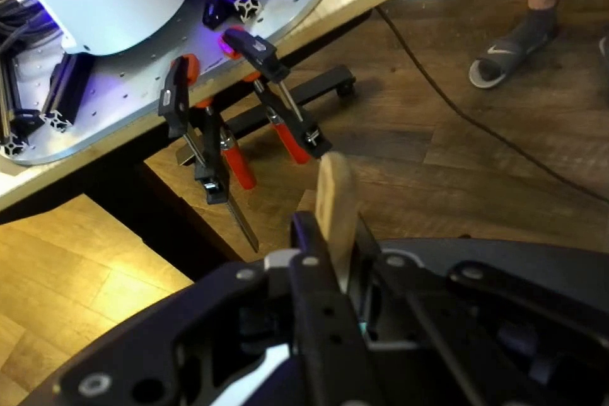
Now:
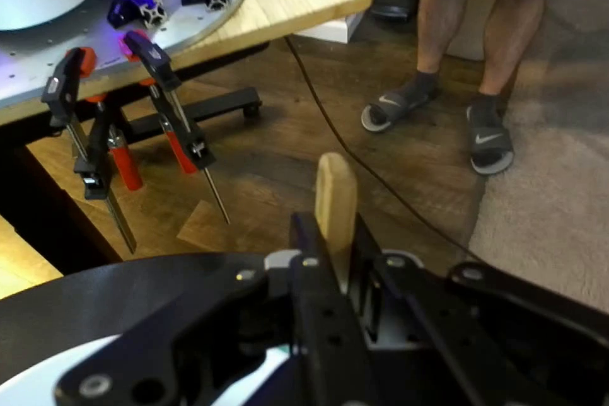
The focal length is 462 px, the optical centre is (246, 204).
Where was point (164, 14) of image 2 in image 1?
[258, 4]
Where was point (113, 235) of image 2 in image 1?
[228, 235]
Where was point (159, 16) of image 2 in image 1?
[254, 8]
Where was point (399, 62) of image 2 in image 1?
[504, 4]
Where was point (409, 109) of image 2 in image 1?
[526, 55]
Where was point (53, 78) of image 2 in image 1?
[165, 90]
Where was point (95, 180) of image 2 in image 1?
[215, 184]
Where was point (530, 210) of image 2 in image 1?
out of view
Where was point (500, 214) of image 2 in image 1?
out of view
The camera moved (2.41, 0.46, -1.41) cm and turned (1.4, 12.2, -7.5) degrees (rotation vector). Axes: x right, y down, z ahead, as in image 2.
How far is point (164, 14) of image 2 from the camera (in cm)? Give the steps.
In image 1: (258, 4)
Lens distortion: small
Without the rotation = (258, 4) rotated by (-1.4, -12.2, 7.5) degrees = (185, 12)
Shift in x = 185 - 164 = 21 px
Pixels from centre = 185 - 246 = -61 px
Depth = (focal length * move right - pixels from centre * move ahead) / shift = (462 * 2.41 - (-61) * (-1.41)) / 21 = (1113.42 - 86.01) / 21 = 1027.41 / 21 = 48.9 cm
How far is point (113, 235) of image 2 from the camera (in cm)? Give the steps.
In image 1: (228, 235)
Lens distortion: small
Without the rotation = (228, 235) rotated by (-1.4, -12.2, 7.5) degrees = (122, 238)
Shift in x = 122 - 113 = 9 px, too small to triangulate
Depth by eye ≈ 147.7 cm
